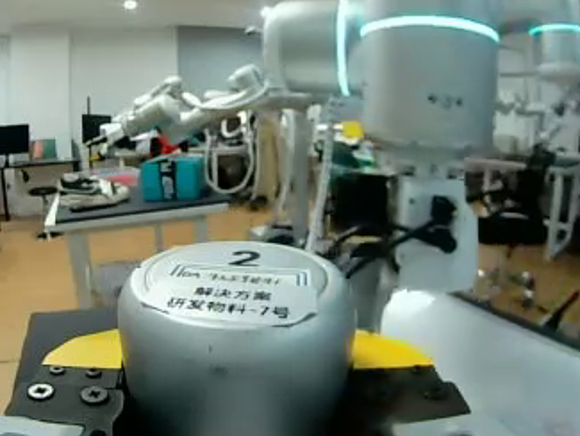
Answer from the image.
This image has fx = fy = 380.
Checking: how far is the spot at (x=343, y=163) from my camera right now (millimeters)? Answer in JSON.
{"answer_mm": 2522}
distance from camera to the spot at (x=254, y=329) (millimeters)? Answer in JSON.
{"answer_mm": 64}
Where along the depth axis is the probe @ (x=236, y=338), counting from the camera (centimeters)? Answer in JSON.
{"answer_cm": 6.3}
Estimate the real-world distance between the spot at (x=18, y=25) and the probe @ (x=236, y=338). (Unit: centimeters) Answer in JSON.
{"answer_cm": 527.8}
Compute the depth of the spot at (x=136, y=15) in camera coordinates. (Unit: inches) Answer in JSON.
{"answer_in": 152.6}
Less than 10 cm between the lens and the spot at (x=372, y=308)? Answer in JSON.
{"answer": false}
